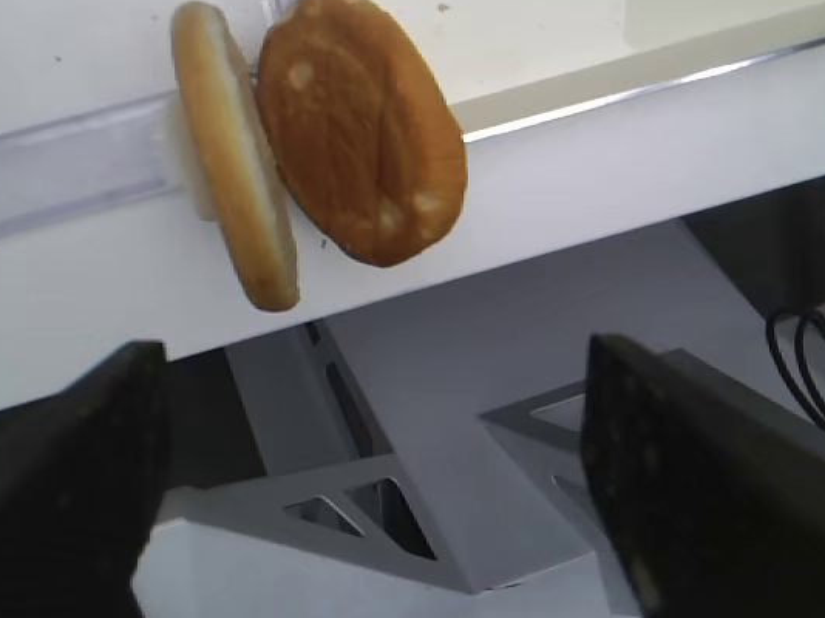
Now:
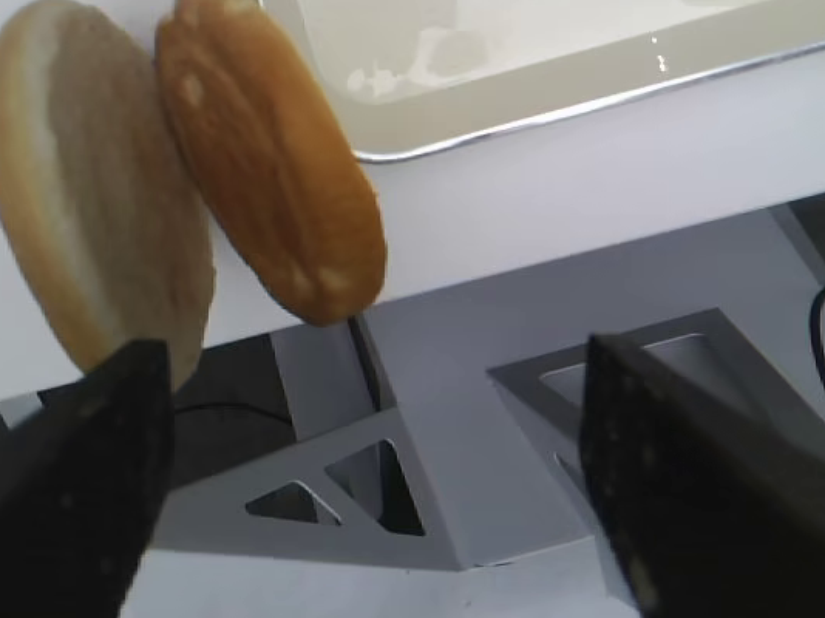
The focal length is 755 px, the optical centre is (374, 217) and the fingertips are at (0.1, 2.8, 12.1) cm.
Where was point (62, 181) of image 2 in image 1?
[241, 108]
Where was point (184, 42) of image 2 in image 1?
[301, 34]
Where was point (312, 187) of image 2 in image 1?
[417, 120]
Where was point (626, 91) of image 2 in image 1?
[621, 92]
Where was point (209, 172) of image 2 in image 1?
[300, 148]
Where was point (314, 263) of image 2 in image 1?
[409, 192]
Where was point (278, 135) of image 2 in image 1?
[391, 83]
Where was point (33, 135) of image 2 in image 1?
[221, 72]
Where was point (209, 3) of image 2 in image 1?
out of view
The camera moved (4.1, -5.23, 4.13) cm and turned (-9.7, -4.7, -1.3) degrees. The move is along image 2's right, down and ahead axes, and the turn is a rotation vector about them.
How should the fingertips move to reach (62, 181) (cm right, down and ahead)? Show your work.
Same point in image 1: (241, 108)
Lens distortion: small
With the camera's turn undone = (241, 108) rotated by (9.7, 4.7, 1.3) degrees = (304, -28)
Shift in x = 304 − 62 = 242 px
Pixels from centre = 304 − 374 = -70 px
Depth = (focal length × move right − pixels from centre × move ahead) / shift = (755 × 4.1 − (-70) × 4.13) / 242 = (3095.5 − (-289.1)) / 242 = 3384.6 / 242 = 14.0 cm
Right of the camera = (x − centre x) × depth / focal length = (62 − 374) × 14.0 / 755 = -5.8 cm
Down from the camera = (y − centre y) × depth / focal length = (181 − 217) × 14.0 / 755 = -0.7 cm
From the fingertips = (right, down, depth) − fingertips = (-5.8, -0.7, 14.0) − (0.1, 2.8, 12.1) = (-5.9, -3.5, 1.9) cm
If I closed now, would that point be between the fingertips? no
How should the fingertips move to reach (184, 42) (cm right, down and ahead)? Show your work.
Same point in image 1: (301, 34)
Lens distortion: small
With the camera's turn undone = (301, 34) rotated by (9.7, 4.7, 1.3) degrees = (367, -108)
Shift in x = 367 − 184 = 183 px
Pixels from centre = 367 − 374 = -7 px
Depth = (focal length × move right − pixels from centre × move ahead) / shift = (755 × 4.1 − (-7) × 4.13) / 183 = (3095.5 − (-28.91)) / 183 = 3124.41 / 183 = 17.1 cm
Right of the camera = (x − centre x) × depth / focal length = (184 − 374) × 17.1 / 755 = -4.3 cm
Down from the camera = (y − centre y) × depth / focal length = (42 − 217) × 17.1 / 755 = -4.0 cm
From the fingertips = (right, down, depth) − fingertips = (-4.3, -4.0, 17.1) − (0.1, 2.8, 12.1) = (-4.4, -6.8, 5.0) cm
If I closed now, would that point be between the fingertips? no
